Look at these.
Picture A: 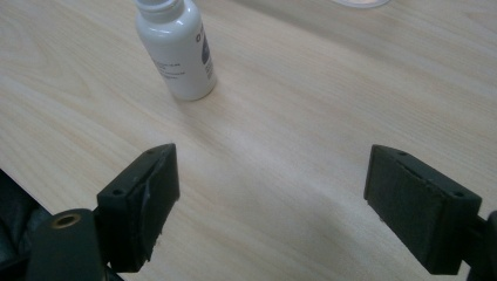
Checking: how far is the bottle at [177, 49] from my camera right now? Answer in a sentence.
I'd say 120 millimetres.
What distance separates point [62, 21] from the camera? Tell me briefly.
About 190 millimetres.
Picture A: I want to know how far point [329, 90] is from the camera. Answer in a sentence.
It's roughly 154 millimetres from the lens.
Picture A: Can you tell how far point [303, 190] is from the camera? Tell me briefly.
About 130 millimetres from the camera.
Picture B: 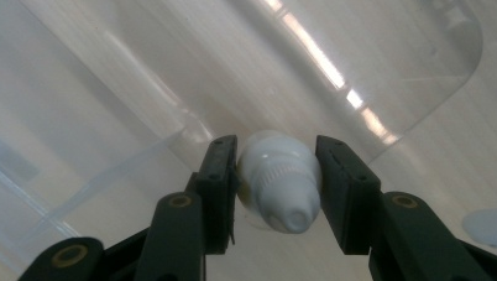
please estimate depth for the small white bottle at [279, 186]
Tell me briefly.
Around 77 millimetres.
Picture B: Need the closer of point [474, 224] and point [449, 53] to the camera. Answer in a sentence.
Point [449, 53] is the nearer one.
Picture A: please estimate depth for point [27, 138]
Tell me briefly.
Somewhere near 150 millimetres.
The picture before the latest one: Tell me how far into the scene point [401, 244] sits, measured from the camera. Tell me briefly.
About 119 millimetres.
